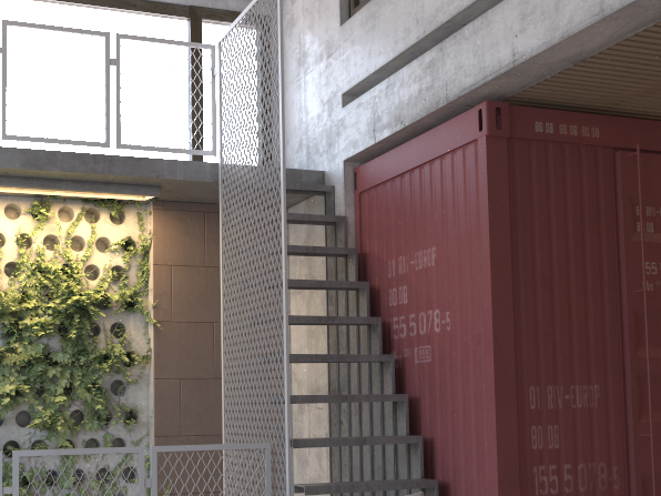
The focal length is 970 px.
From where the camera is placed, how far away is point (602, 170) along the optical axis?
269 inches

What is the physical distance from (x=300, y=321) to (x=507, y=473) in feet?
6.18

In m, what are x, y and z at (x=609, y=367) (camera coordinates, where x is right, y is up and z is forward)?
(1.85, -0.81, 6.60)

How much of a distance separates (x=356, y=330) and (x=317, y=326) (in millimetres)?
777

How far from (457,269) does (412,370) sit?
0.92 m

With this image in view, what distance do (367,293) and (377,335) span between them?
36cm

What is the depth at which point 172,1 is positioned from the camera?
916 centimetres

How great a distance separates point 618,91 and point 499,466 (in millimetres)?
2549

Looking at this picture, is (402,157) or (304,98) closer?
(402,157)

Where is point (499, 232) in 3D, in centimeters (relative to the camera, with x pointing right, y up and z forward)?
(108, 9, 636)

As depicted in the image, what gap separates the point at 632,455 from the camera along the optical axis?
654 cm

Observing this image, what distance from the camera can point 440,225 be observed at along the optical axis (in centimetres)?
690

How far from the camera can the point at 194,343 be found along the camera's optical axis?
8546 millimetres

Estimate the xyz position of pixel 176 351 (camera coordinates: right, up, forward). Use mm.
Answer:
(-1354, -909, 8461)

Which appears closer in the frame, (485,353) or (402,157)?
(485,353)

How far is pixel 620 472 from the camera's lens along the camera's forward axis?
651 cm

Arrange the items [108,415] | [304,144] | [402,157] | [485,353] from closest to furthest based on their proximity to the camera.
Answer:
[485,353] < [402,157] < [108,415] < [304,144]

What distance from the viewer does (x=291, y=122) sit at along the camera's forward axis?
918 centimetres

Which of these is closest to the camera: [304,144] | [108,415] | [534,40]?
[534,40]

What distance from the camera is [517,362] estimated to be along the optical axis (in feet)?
20.7

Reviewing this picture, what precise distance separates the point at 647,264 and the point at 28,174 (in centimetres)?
462

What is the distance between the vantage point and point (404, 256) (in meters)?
7.36

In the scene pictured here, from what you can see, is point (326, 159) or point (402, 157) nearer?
point (402, 157)
